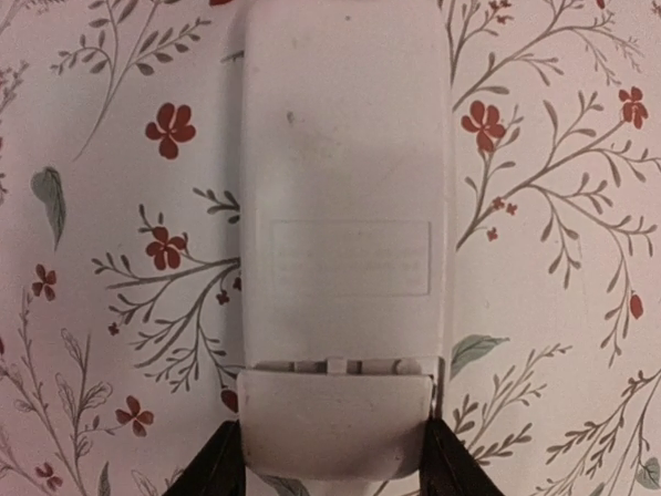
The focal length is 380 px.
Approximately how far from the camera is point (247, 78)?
0.089 m

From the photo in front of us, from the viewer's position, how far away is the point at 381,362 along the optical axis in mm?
92

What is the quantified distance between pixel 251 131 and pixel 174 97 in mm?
36

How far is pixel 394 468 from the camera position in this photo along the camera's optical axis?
0.300 feet

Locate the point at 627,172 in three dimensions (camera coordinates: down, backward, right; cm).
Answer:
(-2.8, -10.9, 11.0)

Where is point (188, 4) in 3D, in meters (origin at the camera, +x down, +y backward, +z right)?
(-0.081, -0.102, -0.047)

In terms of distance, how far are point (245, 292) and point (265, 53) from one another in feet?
0.202

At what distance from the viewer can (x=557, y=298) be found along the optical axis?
0.357 ft

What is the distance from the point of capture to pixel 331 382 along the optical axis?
0.091 m

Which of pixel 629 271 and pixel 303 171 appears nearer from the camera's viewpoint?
pixel 303 171

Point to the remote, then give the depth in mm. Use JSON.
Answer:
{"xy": [340, 208], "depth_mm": 89}

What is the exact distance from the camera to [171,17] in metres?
0.102

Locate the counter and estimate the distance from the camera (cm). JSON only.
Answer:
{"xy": [81, 320], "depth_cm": 10.4}

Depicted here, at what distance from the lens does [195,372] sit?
0.106 m

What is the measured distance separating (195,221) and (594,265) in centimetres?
13.1

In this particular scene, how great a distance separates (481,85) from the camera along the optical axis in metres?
0.106

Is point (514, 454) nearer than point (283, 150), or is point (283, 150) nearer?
point (283, 150)

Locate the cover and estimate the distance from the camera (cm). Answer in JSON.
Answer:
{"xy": [334, 420], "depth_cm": 9.1}

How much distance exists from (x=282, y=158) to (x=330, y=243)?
23 millimetres
